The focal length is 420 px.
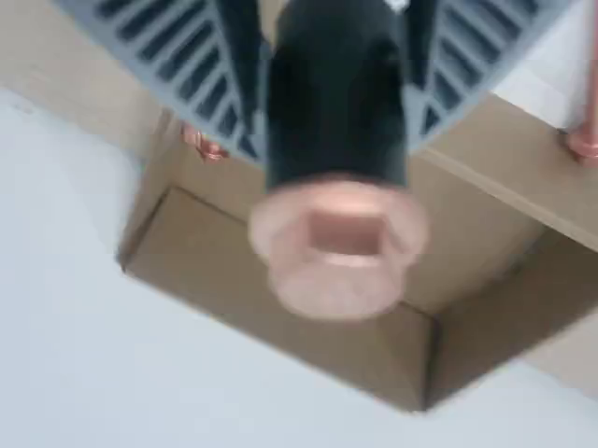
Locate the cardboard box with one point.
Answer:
(234, 307)

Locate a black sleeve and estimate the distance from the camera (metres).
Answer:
(336, 103), 0.108 metres

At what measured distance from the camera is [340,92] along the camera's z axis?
110mm
